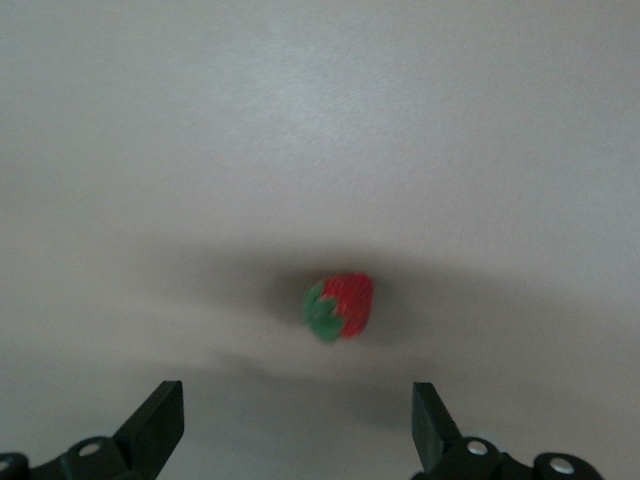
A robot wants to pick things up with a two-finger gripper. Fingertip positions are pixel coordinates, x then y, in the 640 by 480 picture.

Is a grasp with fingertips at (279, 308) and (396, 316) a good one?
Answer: Yes

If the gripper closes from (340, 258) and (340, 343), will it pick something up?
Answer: Yes

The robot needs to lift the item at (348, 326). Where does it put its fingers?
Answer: [[339, 252], [340, 348]]

